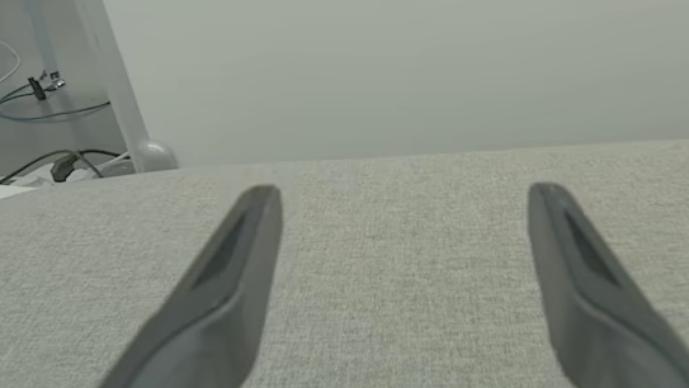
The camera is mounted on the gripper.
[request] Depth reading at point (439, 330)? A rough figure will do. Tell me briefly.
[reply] Roughly 0.24 meters.
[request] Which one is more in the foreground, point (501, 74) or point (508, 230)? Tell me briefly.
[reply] Point (508, 230) is closer to the camera.
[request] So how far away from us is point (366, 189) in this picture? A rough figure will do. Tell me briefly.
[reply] I'd say 0.34 meters.
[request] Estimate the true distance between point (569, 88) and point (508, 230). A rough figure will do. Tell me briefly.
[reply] Around 0.32 meters, point to point.
